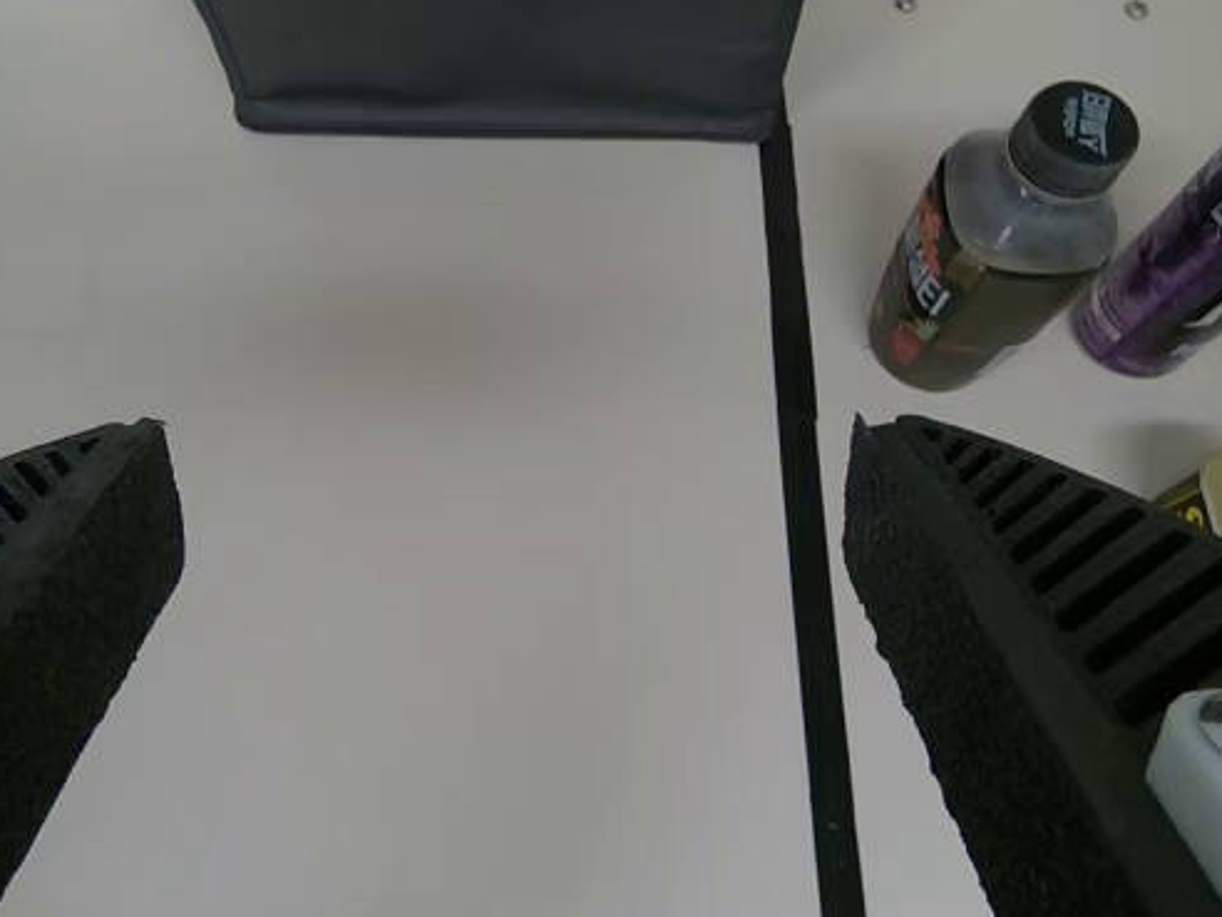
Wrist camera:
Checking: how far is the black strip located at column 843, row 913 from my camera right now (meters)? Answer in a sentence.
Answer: Measured from the camera, the black strip located at column 843, row 913 is 0.38m away.
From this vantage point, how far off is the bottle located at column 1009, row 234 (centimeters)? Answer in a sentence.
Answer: Relative to the camera, the bottle located at column 1009, row 234 sits at a depth of 37cm.
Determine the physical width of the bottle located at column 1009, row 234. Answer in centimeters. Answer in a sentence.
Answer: The width of the bottle located at column 1009, row 234 is 8cm.
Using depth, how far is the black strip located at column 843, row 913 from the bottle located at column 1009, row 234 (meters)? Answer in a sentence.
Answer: Going straight from the black strip located at column 843, row 913 to the bottle located at column 1009, row 234 covers 0.27m.
